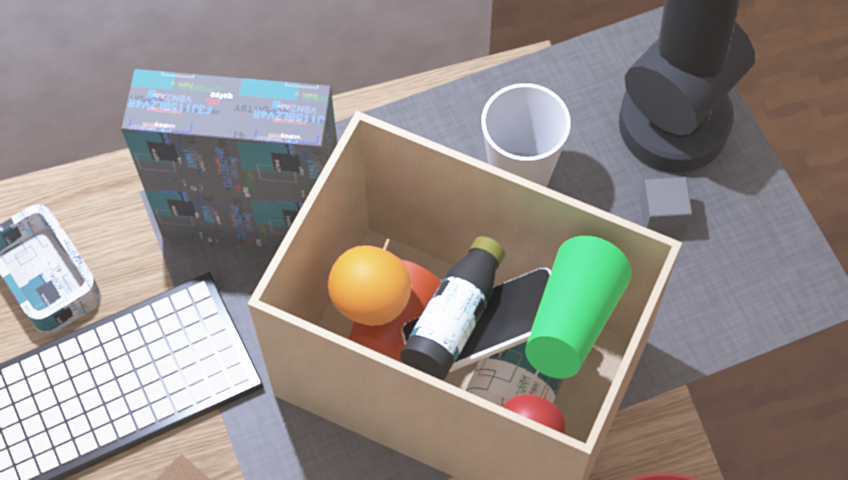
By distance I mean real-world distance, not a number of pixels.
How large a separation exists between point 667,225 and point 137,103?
527 millimetres

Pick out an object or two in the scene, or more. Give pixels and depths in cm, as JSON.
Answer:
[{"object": "cup", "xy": [525, 131], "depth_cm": 147.8}]

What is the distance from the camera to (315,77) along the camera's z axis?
6.207 ft

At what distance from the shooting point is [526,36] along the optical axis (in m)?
2.292

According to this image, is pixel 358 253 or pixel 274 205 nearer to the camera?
pixel 358 253

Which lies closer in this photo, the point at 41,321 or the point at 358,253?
the point at 358,253

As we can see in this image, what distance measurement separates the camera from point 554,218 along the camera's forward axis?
4.181 feet

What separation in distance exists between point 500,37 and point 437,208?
97.9 cm

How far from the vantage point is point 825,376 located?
6.716 ft

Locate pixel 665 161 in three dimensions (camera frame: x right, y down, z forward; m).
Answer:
(0.242, -0.079, 1.481)

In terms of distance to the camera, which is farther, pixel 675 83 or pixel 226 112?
pixel 675 83

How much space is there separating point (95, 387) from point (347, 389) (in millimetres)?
266

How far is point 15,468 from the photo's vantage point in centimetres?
135.6

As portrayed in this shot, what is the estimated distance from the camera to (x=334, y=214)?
1323 millimetres

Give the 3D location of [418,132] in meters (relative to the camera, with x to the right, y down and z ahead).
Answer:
(-0.006, -0.111, 1.524)

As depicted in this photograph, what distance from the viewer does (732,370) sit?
205.2cm

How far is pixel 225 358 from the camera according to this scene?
1399 millimetres

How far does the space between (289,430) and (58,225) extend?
303 millimetres
